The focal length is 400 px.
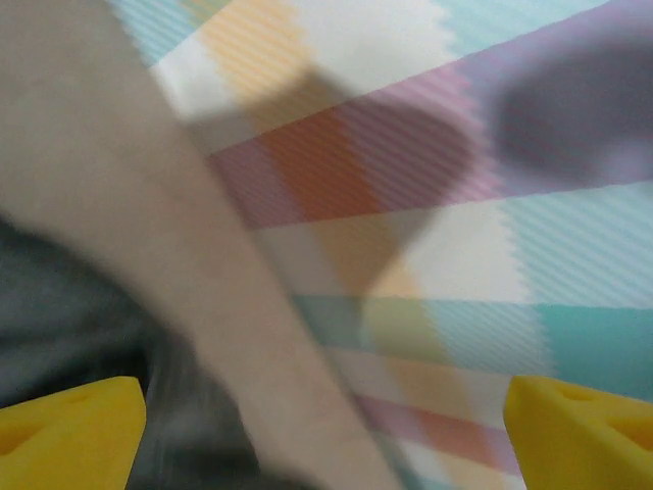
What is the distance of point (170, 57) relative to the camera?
331mm

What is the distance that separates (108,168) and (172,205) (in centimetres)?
5.9

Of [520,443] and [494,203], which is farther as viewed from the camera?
[494,203]

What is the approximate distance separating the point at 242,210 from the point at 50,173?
0.167m

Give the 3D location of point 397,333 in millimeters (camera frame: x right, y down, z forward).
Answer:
(75, 85, 392)

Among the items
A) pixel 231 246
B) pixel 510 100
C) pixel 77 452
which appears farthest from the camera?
pixel 231 246

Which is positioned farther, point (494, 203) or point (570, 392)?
point (494, 203)

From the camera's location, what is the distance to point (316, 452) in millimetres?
472

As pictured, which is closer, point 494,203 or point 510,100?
point 510,100

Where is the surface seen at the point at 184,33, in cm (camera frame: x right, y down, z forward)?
(-10.5, -16.4, 30.5)

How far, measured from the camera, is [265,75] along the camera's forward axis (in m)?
0.287

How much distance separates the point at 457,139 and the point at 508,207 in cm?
5.3

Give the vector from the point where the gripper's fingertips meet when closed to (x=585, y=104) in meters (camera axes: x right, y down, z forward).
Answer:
(0.125, -0.103, 0.096)

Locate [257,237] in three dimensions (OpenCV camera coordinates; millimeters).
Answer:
(-66, -9, 419)

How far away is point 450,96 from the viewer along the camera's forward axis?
0.732 feet

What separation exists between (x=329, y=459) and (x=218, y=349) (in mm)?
221

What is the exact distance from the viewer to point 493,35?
193mm

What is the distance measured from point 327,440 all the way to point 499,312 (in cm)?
29.0

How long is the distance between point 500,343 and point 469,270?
77 millimetres

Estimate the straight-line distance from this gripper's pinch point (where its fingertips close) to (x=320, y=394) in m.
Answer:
0.412

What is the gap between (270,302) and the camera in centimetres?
42.9

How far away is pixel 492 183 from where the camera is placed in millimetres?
241

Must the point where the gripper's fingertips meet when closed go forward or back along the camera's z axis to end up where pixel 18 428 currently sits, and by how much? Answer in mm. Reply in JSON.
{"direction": "back", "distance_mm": 22}

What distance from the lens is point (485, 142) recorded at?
0.748 feet

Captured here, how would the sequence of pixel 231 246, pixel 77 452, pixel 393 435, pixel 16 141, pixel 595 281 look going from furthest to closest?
pixel 393 435
pixel 231 246
pixel 16 141
pixel 595 281
pixel 77 452

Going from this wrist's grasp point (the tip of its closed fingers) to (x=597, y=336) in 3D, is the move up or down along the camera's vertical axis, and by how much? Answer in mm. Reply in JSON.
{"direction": "down", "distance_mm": 25}

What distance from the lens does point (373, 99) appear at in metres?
0.251
